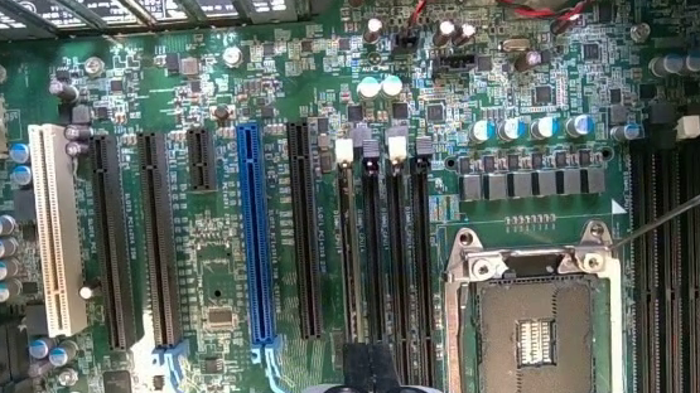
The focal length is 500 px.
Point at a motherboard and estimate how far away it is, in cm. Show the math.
Position in the image: (240, 202)
Opposite edges: (13, 218), (692, 194)
Size in the image = sqrt((692 - 13)^2 + (218 - 194)^2) = 679 px
Actual size ≈ 29.1 cm
Depth = focal length * actual size / size in the image = 500 * 29.1 / 679 = 21.4 cm
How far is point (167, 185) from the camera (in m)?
0.21
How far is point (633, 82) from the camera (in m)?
0.21
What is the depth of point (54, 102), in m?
0.21
